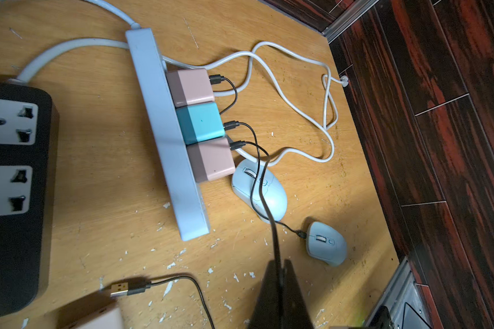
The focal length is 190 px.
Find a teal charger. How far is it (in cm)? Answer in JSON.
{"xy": [199, 118], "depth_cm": 21.7}
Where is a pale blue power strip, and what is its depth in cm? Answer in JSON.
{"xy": [185, 195], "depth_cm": 19.7}
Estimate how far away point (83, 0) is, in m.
0.224
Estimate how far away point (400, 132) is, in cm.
55.4
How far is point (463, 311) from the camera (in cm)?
50.1
